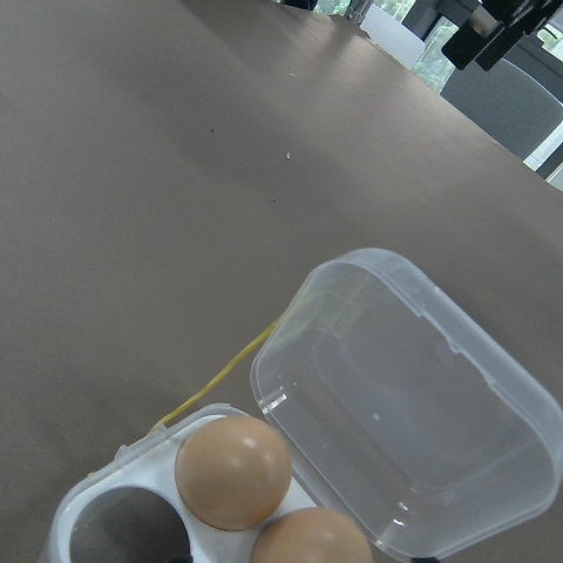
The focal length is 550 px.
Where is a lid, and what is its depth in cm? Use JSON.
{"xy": [424, 434], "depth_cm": 21.5}
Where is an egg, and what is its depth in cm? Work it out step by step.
Location: (233, 466)
Endpoints: (192, 513), (275, 431)
Span in pixels = sqrt((275 - 192)**2 + (513 - 431)**2) = 117 px
Real span ~ 4.1 cm
Distance = focal length * real span / span in pixels = 550 * 4.1 / 117 = 19.3 cm
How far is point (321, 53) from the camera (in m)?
0.899
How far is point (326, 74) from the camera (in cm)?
82.3
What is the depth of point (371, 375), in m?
0.221
